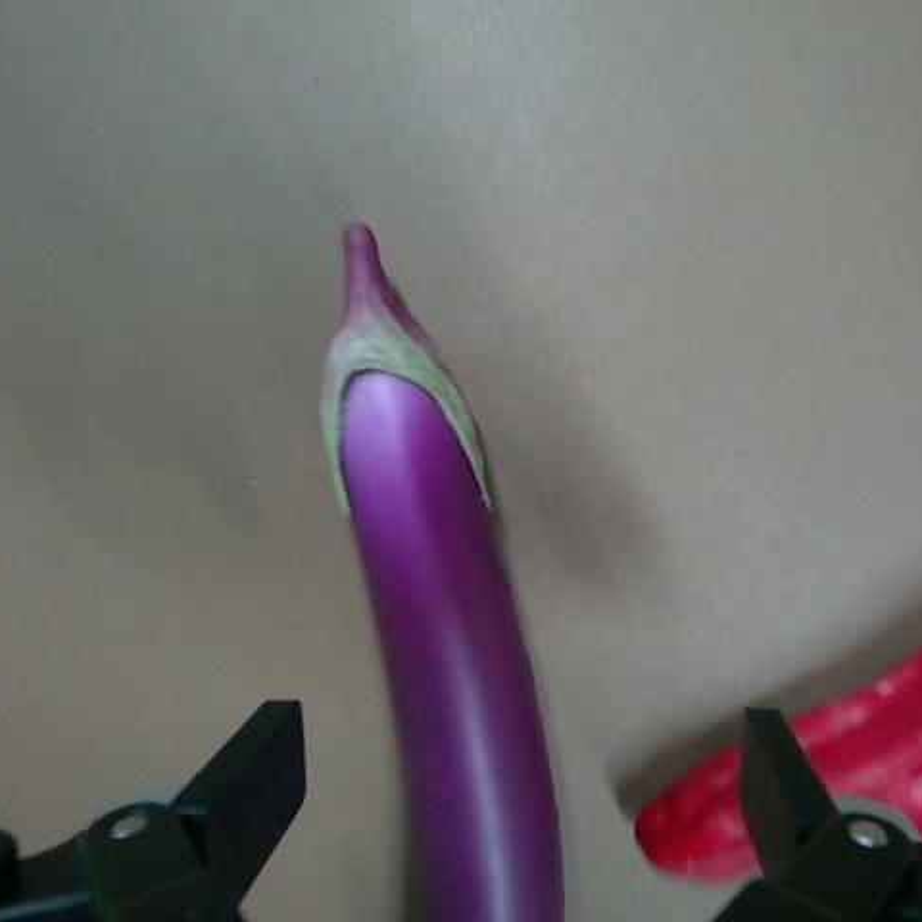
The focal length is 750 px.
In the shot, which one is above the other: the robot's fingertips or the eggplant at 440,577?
the eggplant at 440,577
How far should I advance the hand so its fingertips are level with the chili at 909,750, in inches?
~1.0 inches
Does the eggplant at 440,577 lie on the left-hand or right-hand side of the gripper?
left
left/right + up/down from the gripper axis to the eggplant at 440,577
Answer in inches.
0.8 inches left; 1.4 inches up
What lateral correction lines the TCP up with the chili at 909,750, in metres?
0.097 metres right
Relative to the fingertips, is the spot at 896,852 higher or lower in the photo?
lower
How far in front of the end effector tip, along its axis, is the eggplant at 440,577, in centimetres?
~1.7 centimetres
